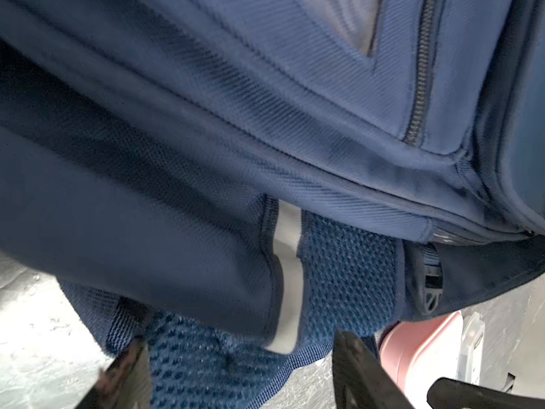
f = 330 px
(1) What depth does the camera see the point at [3, 355] at? Tell me briefly.
Solution: 106 mm or so.
(2) Depth-wise, the point at [317, 398] or the point at [171, 39]: which comes first? Answer in a sentence.
Solution: It looks like the point at [171, 39] is nearer.
(3) Estimate the distance between the camera and the point at [449, 76]. Answer in a sentence.
Solution: Its depth is about 125 mm.
